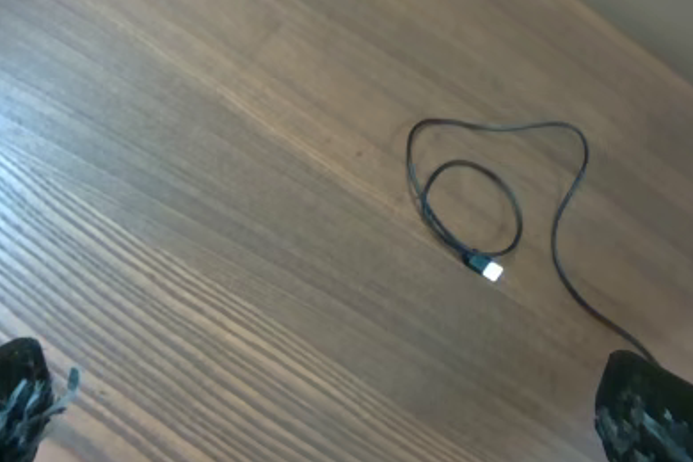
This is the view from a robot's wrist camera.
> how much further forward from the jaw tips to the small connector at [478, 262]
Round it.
approx. 32cm
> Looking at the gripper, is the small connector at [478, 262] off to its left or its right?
right
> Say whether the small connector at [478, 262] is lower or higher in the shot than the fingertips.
higher
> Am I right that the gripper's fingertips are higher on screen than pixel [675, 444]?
yes
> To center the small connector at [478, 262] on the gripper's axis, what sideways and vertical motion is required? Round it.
right by 12cm, down by 20cm
